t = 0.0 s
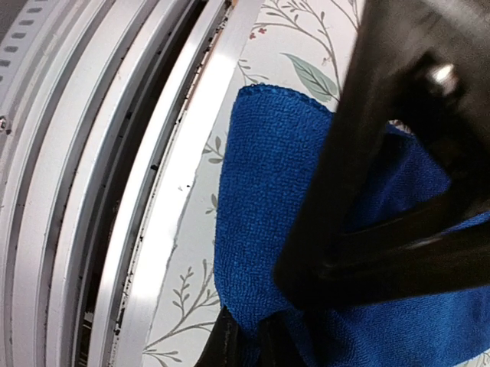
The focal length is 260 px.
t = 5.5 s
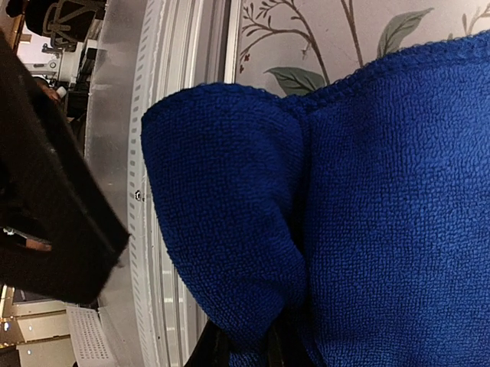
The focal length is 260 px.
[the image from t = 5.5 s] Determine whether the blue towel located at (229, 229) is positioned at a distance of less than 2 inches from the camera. no
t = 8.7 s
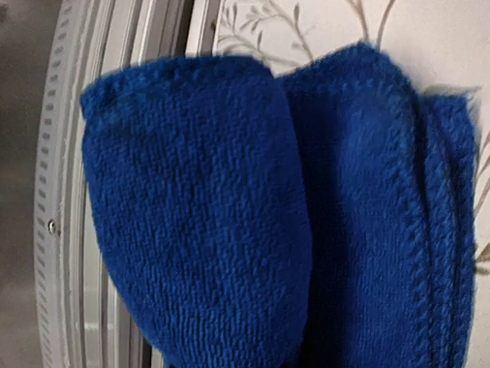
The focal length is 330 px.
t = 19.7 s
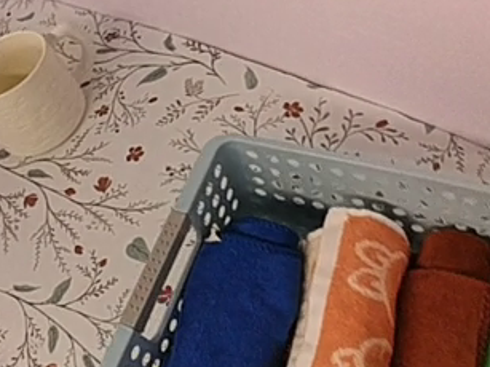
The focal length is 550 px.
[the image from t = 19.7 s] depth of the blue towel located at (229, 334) around 12 inches
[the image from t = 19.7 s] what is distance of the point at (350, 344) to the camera around 11 inches
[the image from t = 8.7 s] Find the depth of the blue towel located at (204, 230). around 3 inches
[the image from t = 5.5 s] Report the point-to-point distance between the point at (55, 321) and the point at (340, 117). around 178 inches
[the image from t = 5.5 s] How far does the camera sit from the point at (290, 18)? around 4 inches
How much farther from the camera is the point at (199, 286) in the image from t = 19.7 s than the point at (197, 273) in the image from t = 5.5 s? 10 inches
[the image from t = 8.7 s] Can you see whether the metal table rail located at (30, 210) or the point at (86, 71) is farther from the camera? the metal table rail located at (30, 210)
